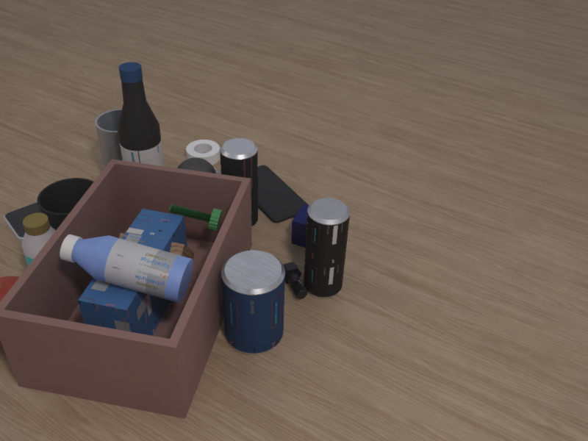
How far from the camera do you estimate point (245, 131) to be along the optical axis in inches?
46.55

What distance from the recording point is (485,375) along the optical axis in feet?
2.481

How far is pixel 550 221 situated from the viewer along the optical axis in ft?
3.263

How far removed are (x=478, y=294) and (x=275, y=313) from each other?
0.301m

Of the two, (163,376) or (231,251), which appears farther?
(231,251)

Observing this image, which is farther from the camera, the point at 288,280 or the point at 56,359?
the point at 288,280

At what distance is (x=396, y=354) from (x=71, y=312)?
415 mm

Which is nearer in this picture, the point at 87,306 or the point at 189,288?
the point at 87,306

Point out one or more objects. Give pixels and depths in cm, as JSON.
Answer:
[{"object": "phone", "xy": [276, 197], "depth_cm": 101.0}, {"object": "bolt", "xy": [295, 279], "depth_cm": 84.7}]

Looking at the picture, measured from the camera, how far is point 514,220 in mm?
995

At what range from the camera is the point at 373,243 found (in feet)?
3.085

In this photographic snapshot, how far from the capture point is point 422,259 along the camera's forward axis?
3.003 ft

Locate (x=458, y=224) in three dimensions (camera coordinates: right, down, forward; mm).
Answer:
(255, 6, 982)

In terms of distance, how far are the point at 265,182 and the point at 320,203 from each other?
0.264m

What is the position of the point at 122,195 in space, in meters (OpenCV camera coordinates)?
(-0.246, -0.035, 0.906)

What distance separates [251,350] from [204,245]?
0.215 meters

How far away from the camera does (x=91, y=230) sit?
830 mm

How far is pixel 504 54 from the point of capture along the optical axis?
1492 mm
